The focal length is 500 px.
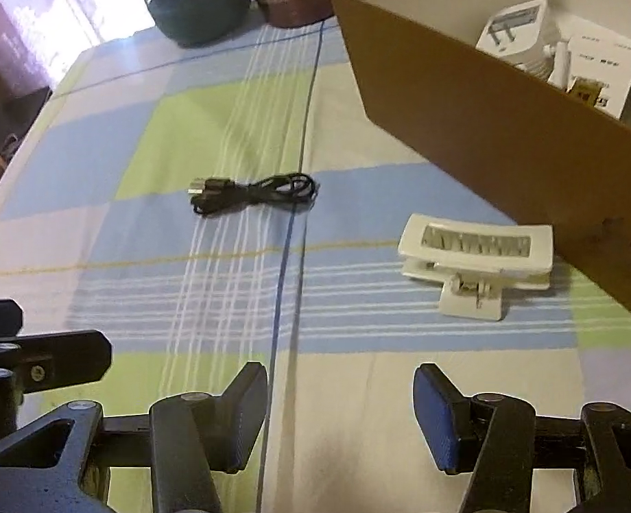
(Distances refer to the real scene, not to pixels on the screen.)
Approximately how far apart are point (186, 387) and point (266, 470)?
0.252ft

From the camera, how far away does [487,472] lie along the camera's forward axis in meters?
0.068

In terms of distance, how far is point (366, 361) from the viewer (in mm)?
280

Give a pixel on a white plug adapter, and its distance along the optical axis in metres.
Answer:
(517,36), 0.339 metres

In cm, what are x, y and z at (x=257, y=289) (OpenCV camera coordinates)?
(-3.7, 2.1, 33.1)

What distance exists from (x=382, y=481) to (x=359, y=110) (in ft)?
0.953

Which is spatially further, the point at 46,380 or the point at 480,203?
the point at 480,203

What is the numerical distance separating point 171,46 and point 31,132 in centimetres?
21.1

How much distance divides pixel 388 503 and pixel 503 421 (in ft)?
0.562

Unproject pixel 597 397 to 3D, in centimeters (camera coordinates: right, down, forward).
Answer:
(14.2, 7.2, 22.6)

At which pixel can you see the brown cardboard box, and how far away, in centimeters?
[582,190], 22.1 centimeters

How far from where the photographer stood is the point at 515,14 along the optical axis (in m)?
0.363

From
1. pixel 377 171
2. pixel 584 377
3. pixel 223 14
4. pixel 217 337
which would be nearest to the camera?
pixel 584 377

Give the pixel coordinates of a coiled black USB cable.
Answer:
(253,193)

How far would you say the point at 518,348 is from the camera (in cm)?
25.7

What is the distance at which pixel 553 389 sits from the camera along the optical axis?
23.7 centimetres

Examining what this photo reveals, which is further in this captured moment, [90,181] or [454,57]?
[90,181]

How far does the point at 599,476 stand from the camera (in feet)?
0.203

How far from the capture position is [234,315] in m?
0.325

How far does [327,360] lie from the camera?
287 mm
